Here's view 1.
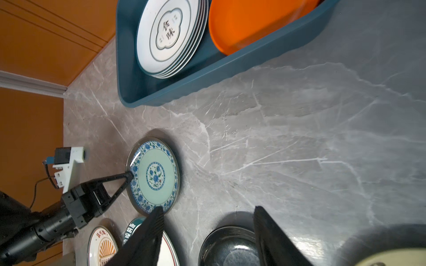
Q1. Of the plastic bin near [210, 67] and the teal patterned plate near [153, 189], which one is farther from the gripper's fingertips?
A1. The teal patterned plate.

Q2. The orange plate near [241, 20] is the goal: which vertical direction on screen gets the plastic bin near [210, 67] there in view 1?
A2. Up.

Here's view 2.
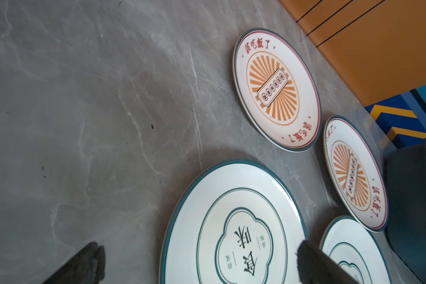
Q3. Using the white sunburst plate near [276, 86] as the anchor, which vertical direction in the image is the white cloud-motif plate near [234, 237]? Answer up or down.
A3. Down.

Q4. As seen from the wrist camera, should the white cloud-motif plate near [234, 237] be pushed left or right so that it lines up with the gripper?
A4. Left.

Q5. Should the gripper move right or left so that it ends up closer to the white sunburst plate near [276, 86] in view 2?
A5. Right.

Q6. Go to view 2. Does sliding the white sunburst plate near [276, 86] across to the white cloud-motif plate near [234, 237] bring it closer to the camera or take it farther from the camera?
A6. Closer.

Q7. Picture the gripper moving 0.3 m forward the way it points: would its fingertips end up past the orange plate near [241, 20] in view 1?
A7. Yes.

